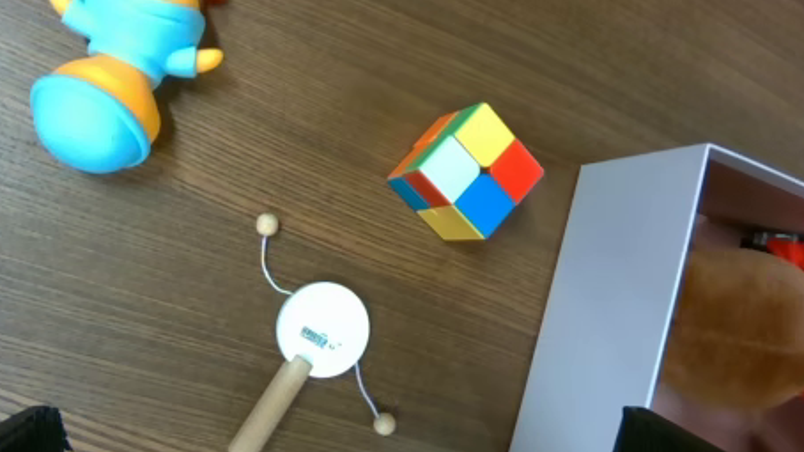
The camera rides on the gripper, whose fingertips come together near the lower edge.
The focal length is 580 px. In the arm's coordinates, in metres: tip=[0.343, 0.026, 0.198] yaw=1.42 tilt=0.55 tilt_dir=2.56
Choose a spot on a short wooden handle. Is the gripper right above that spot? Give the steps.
Short wooden handle: at (280, 392)
Spot straight below the gripper: (238, 307)
Offset right in the picture ≈ 0.020 m
Offset up in the picture ≈ -0.041 m
Picture right, in the arm's axes = (cos(yaw), sin(yaw)) = (cos(1.42), sin(1.42)) = (0.150, 0.989)
Picture up, in the arm's axes = (-sin(yaw), cos(yaw)) = (-0.989, 0.150)
Move = offset right × picture right + offset up × picture up = 0.020 × (0.150, 0.989) + (-0.041) × (-0.989, 0.150) = (0.044, 0.014) m
Target = tip + move = (0.343, 0.026) + (0.044, 0.014) = (0.387, 0.040) m
Length of the move = √(0.044² + 0.014²) = 0.046 m
Lined up (within 0.02 m)? 0.046 ≥ 0.02, so no
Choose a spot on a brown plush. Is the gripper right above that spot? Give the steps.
Brown plush: at (749, 337)
Spot straight below the gripper: (238, 307)
Offset right in the picture ≈ 0.254 m
Offset up in the picture ≈ -0.011 m
Picture right, in the arm's axes = (cos(yaw), sin(yaw)) = (cos(1.42), sin(1.42)) = (0.150, 0.989)
Picture up, in the arm's axes = (-sin(yaw), cos(yaw)) = (-0.989, 0.150)
Move = offset right × picture right + offset up × picture up = 0.254 × (0.150, 0.989) + (-0.011) × (-0.989, 0.150) = (0.049, 0.250) m
Target = tip + move = (0.343, 0.026) + (0.049, 0.250) = (0.392, 0.276) m
Length of the move = √(0.049² + 0.250²) = 0.255 m
Lined up (within 0.02 m)? 0.255 ≥ 0.02, so no
